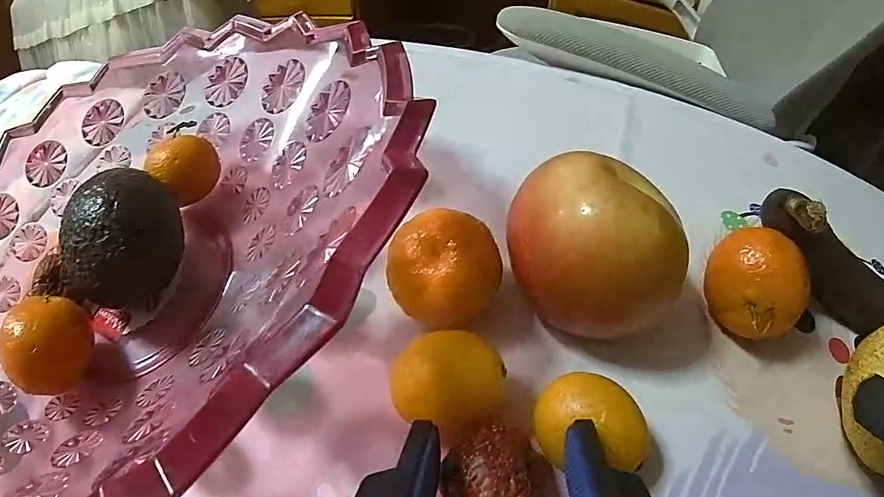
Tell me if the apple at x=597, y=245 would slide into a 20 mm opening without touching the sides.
Nope
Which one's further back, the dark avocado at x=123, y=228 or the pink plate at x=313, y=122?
The pink plate
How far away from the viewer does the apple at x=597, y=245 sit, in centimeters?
13.2 cm
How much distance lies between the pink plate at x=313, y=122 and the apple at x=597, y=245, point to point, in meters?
0.134 m
